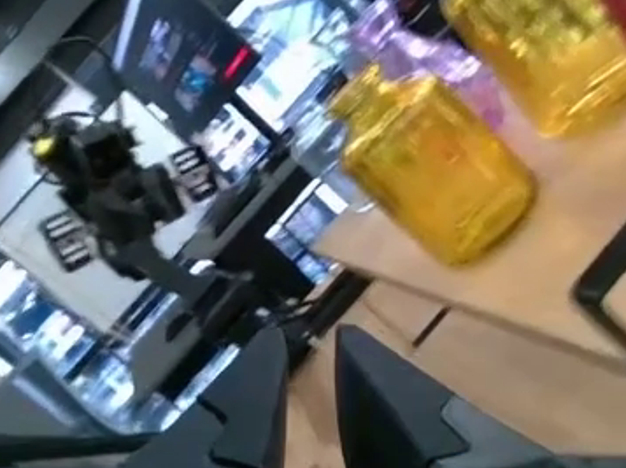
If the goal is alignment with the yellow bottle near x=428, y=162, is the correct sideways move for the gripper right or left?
Right
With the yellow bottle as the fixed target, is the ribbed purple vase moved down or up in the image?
Down
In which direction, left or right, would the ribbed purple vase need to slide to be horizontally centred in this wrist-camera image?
Left
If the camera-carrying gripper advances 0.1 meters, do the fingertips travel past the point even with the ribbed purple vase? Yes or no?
No
